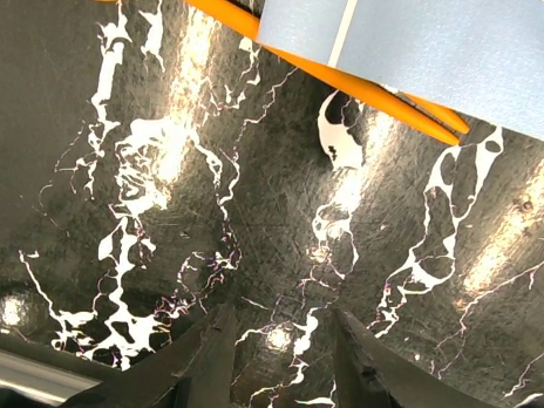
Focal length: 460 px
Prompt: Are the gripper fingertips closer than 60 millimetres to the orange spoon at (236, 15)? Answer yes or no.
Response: No.

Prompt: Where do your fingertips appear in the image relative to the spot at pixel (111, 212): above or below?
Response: Below.

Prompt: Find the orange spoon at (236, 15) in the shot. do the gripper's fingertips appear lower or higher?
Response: Lower.

